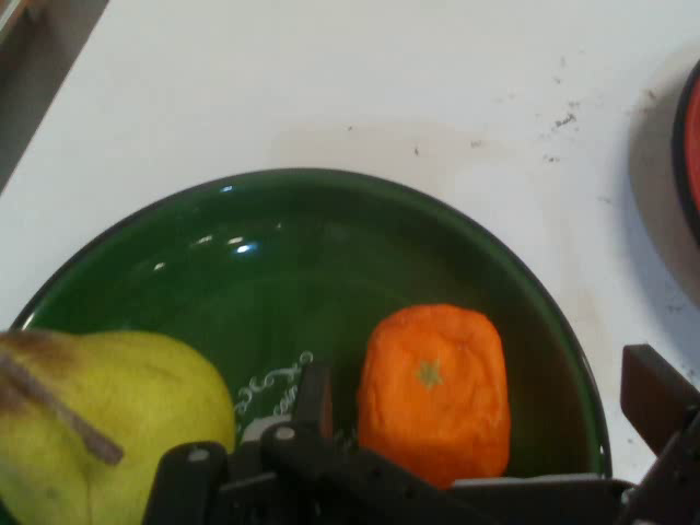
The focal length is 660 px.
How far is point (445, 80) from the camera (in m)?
0.35
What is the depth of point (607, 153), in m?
0.32
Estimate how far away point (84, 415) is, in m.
0.18
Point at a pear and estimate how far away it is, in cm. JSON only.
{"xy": [104, 422], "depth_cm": 18.3}
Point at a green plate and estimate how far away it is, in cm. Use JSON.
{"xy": [294, 252], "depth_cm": 28.9}
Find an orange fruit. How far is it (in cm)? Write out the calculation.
Location: (435, 391)
Endpoints: (358, 395), (508, 395)
Size in the image = 508 − 358 = 150 px
Real size ≈ 4.9 cm
Distance = focal length × real size ÷ size in the image = 660 × 4.9 ÷ 150 = 21.6 cm
